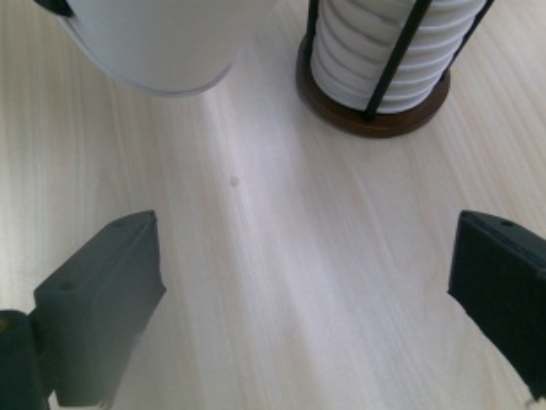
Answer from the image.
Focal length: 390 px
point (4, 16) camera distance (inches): 11.4
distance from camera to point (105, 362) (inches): 2.7
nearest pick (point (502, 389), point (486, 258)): point (486, 258)
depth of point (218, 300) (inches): 8.6
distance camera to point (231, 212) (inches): 9.4
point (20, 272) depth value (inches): 8.5
